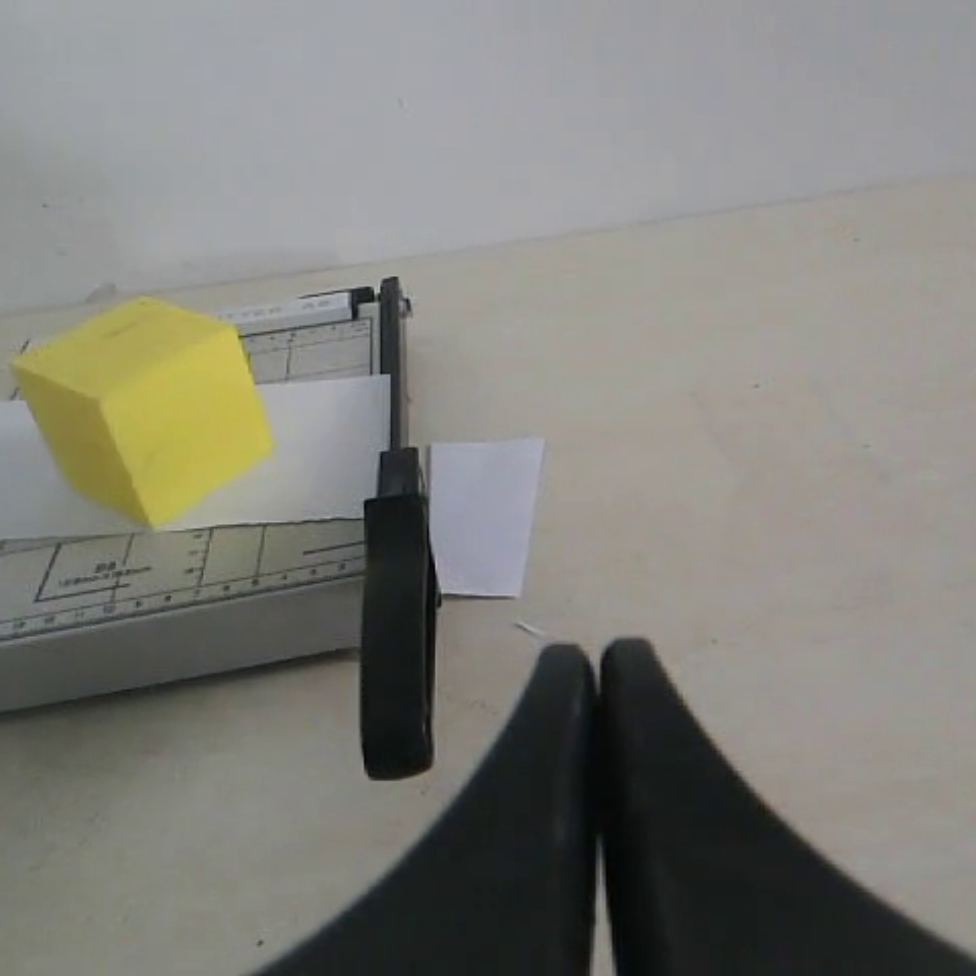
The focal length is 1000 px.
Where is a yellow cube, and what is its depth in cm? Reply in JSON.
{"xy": [145, 405], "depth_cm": 37.4}
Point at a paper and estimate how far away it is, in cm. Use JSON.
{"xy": [7, 489], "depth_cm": 42.5}
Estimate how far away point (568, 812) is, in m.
0.081
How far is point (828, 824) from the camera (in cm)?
30.7
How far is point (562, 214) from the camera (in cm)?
68.1
